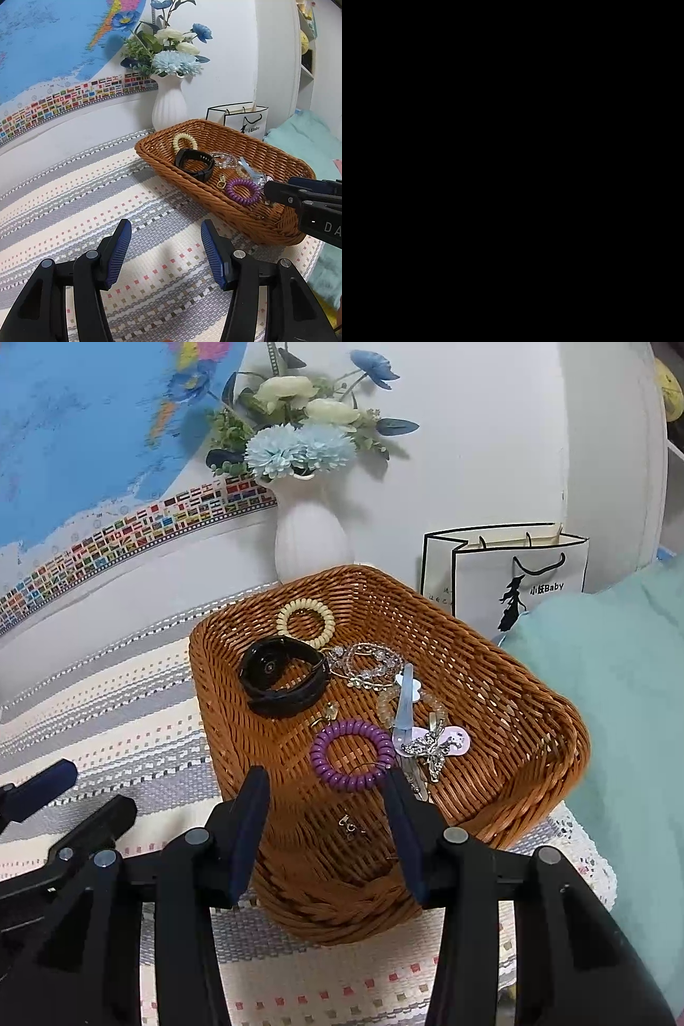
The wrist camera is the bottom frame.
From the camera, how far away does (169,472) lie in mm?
302

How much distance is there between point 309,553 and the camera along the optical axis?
0.33 metres

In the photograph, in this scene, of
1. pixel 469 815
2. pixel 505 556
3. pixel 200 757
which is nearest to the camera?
pixel 469 815

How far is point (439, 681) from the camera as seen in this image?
0.24 meters

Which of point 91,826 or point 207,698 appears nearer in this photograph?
point 91,826

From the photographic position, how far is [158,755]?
0.838 feet

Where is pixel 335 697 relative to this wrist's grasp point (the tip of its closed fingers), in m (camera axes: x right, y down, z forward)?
(-0.001, -0.030, 0.121)

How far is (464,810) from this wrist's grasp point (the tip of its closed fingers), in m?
0.10

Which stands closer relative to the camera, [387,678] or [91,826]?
[91,826]

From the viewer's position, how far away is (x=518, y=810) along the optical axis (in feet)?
0.39

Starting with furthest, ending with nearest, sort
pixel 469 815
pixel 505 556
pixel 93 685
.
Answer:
1. pixel 505 556
2. pixel 93 685
3. pixel 469 815

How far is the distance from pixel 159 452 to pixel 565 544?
1.996 feet

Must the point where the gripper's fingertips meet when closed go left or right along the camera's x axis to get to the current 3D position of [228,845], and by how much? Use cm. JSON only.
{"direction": "left", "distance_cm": 2.5}

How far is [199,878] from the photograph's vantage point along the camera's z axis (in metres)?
0.06

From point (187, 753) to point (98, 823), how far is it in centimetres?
15.5

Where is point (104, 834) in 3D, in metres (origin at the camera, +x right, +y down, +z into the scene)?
(-0.101, 0.063, 0.099)

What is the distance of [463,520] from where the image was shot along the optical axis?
46.1 centimetres

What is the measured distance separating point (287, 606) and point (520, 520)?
0.49 meters

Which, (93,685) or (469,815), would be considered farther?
(93,685)

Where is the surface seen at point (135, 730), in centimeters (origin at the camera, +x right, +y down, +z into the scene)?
(-21.4, 4.7, 28.5)

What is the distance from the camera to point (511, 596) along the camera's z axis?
464mm

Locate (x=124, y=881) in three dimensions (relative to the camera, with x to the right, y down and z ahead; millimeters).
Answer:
(-54, 50, 57)

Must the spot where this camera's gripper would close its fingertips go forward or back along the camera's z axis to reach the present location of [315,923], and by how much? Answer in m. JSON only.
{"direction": "back", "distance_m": 0.028}

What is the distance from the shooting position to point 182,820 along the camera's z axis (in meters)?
0.21

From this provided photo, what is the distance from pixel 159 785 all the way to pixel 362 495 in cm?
43.5

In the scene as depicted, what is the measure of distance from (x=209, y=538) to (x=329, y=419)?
227 mm

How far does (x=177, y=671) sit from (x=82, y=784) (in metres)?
0.17
